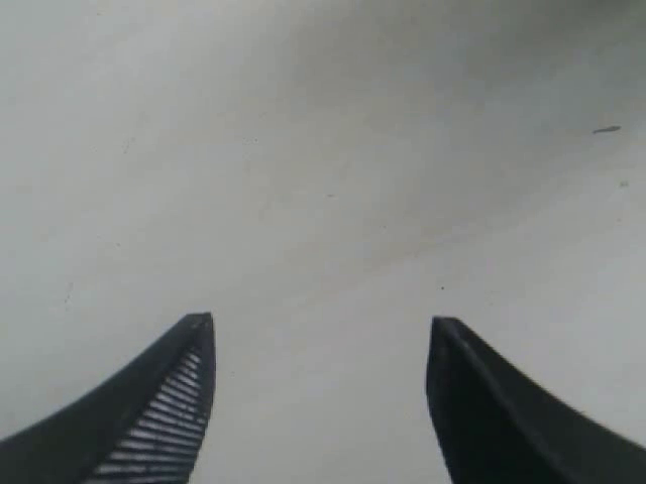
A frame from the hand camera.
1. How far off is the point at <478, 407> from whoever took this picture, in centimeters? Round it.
9 cm
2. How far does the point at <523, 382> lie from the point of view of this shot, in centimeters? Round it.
9 cm
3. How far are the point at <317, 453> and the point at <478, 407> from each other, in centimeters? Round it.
29 cm
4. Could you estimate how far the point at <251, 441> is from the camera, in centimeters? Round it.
35 cm
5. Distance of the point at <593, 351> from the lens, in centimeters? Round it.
30 cm
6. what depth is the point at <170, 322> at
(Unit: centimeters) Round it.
36 cm
